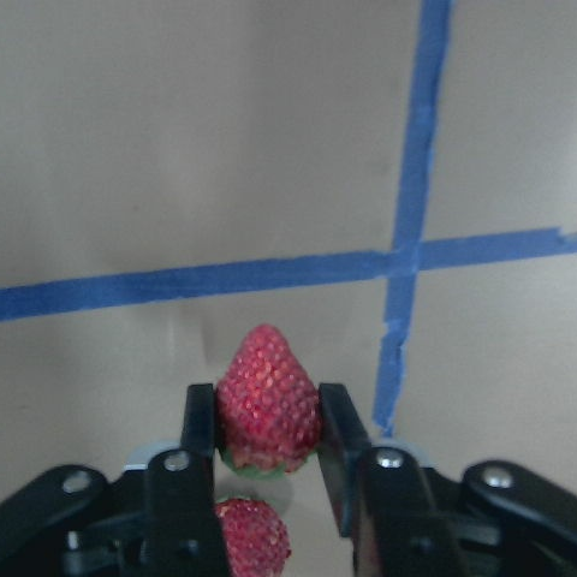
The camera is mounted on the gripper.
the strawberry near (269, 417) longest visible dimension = 0.040 metres
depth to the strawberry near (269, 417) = 0.141 metres
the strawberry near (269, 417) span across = 0.026 metres
